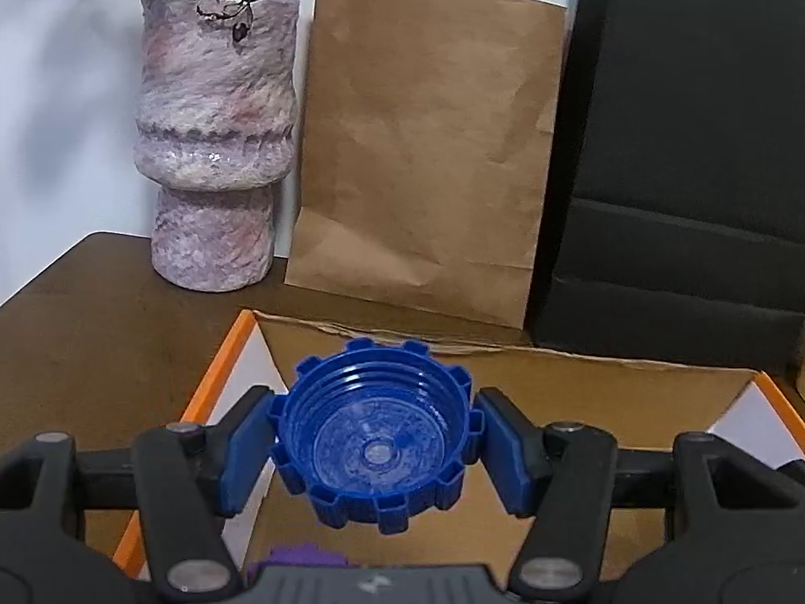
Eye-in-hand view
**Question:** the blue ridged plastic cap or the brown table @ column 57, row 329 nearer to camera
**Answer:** The blue ridged plastic cap is nearer.

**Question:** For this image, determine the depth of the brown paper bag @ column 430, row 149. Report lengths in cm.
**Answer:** I'd say 46.4 centimetres.

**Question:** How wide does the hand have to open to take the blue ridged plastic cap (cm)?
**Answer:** Around 4.8 centimetres across.

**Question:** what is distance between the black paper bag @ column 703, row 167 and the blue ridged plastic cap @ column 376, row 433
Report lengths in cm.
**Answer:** roughly 37.4 centimetres

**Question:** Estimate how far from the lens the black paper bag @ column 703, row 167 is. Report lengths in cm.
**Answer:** About 40.3 centimetres.

